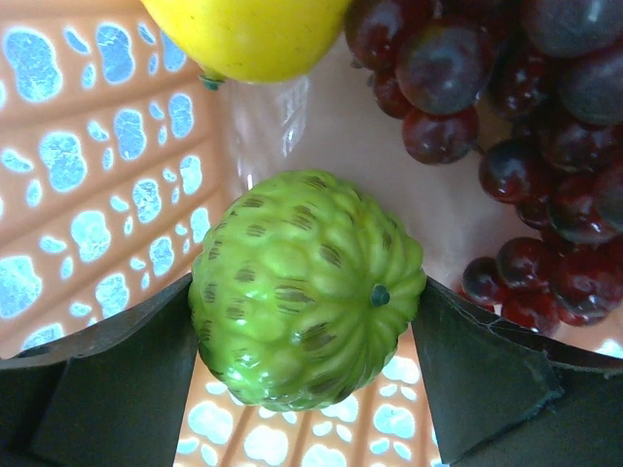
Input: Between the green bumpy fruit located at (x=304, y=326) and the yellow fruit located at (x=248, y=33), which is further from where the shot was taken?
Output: The green bumpy fruit is deeper.
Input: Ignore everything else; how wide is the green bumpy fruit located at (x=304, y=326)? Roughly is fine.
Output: I'd say 7 cm.
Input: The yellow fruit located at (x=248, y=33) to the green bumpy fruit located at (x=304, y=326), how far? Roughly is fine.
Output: I'd say 7 cm.
